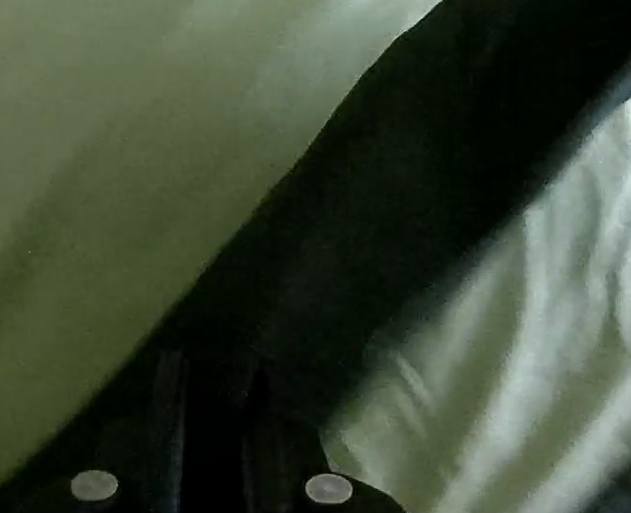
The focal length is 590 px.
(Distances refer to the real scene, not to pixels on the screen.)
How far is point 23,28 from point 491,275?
227 mm

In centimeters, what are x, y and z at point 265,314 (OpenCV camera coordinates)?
(-1.5, 1.8, 18.0)

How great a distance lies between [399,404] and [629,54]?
0.174m

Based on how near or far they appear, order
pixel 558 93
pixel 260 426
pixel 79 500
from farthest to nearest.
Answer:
pixel 558 93 → pixel 260 426 → pixel 79 500

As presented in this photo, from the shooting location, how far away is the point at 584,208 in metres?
0.328

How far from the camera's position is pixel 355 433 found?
0.221 metres

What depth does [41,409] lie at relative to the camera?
0.163 metres

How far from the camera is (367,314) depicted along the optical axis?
202 mm

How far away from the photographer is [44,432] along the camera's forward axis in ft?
0.532

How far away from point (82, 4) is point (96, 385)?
137mm

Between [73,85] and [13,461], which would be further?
[73,85]

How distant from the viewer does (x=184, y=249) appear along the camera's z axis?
20.0 centimetres

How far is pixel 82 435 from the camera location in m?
0.160

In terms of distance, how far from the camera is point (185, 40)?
21.7 centimetres

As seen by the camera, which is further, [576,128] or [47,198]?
[576,128]

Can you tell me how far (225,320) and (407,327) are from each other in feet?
0.301

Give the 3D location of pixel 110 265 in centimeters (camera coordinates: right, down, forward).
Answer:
(-6.6, 0.3, 18.5)

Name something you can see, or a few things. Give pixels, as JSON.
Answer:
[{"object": "pants", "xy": [425, 190]}]
